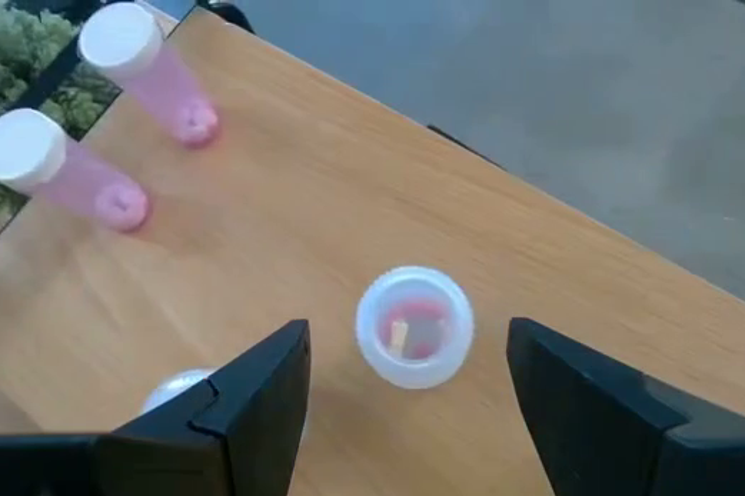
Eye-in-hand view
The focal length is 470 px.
Q: Is the pink medicine bottle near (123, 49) outside the sphere of radius 30 centimeters centered on the gripper fingertips? (Y/N)
A: N
Q: Is the gripper located right or left of the white cap near (25, 140) in the camera view?
A: right
Q: Vertically in the frame, which direction is the white cap near (25, 140) from the pink medicine bottle: down or up?
A: down
